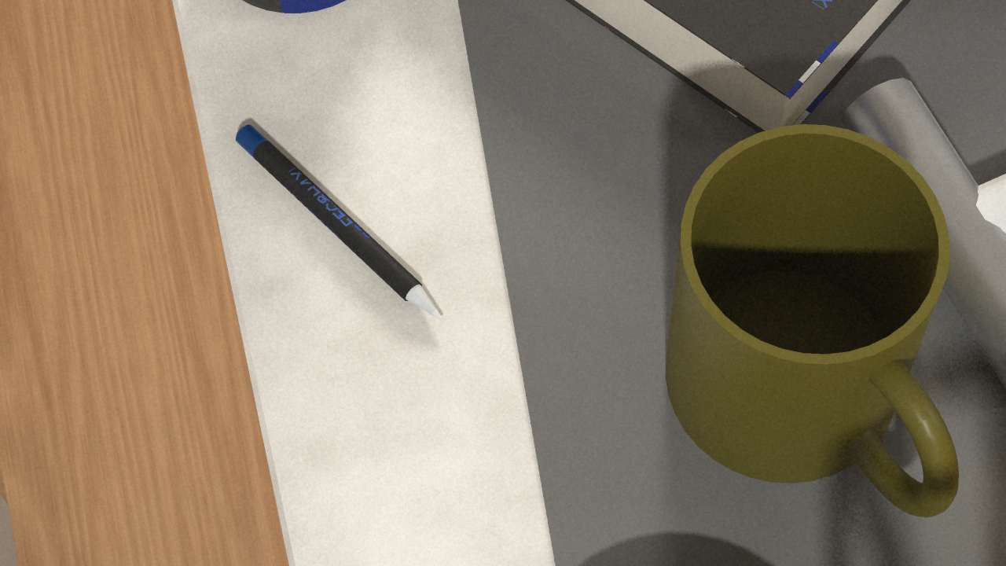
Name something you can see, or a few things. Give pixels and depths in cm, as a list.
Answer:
- pen (335,218): 68.6 cm

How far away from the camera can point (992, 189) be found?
66.4cm

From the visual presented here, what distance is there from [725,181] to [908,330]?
72mm

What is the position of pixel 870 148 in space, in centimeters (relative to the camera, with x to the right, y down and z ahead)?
(10.5, -3.9, 59.1)

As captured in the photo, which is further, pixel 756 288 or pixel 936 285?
pixel 756 288

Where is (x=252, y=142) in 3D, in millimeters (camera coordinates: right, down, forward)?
(-85, -47, 699)

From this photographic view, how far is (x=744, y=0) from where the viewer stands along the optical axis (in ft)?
2.251

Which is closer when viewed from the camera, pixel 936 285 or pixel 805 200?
pixel 936 285

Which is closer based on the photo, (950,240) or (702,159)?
(950,240)

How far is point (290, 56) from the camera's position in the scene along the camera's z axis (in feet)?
2.370

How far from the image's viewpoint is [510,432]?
66.0 centimetres

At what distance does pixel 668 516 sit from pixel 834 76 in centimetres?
16.9

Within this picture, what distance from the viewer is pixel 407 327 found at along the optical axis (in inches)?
26.64

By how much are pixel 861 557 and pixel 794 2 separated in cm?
18.4

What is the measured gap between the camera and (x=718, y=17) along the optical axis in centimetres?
68.3

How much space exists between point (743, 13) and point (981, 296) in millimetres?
122

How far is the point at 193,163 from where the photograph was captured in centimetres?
170.1

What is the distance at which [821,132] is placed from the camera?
0.593 metres
